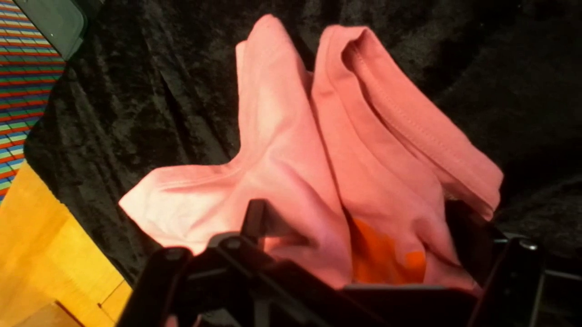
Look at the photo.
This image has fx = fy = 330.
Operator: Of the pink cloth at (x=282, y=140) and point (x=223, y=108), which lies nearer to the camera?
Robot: the pink cloth at (x=282, y=140)
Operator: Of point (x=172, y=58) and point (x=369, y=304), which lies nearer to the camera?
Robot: point (x=369, y=304)
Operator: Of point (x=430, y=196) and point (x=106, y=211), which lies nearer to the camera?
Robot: point (x=430, y=196)
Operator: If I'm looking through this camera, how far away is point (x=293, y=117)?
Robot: about 6.2 inches
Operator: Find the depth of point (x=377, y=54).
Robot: about 6.2 inches
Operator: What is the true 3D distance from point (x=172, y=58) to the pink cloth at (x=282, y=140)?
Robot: about 4.8 inches
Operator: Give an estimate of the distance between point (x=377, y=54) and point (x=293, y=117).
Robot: about 1.9 inches
